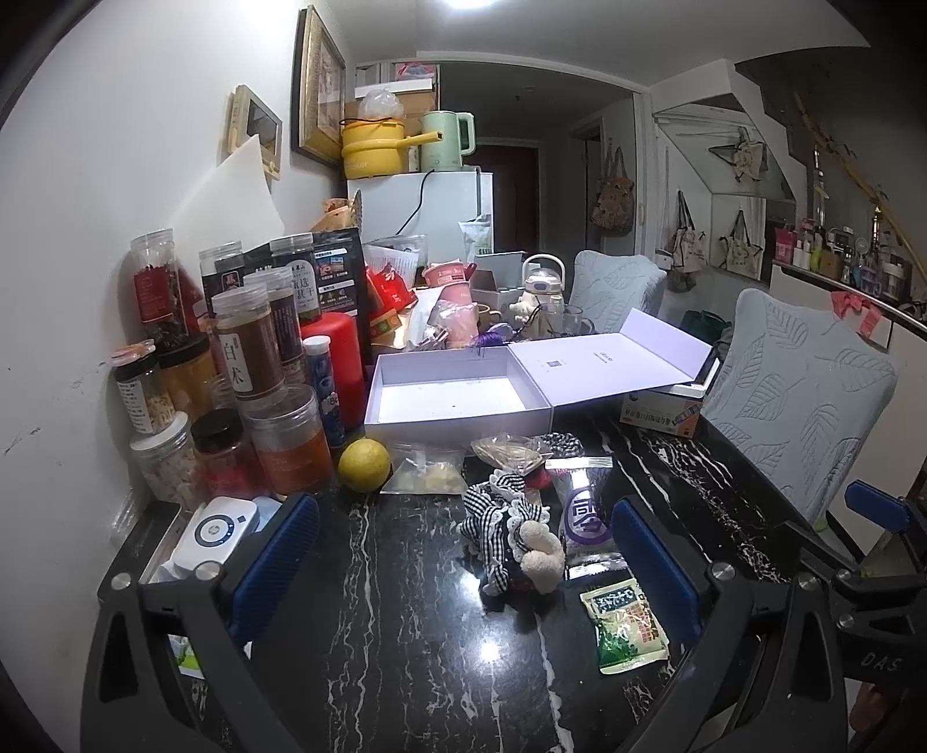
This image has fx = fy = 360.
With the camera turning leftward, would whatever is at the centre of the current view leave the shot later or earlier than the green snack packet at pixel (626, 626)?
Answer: later
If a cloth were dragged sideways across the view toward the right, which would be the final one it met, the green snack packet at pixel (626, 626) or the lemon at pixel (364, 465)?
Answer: the green snack packet
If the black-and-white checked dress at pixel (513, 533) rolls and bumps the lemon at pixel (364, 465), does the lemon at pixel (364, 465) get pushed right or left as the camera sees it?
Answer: left
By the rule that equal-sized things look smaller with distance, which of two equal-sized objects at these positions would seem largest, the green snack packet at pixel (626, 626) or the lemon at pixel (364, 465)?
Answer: the green snack packet
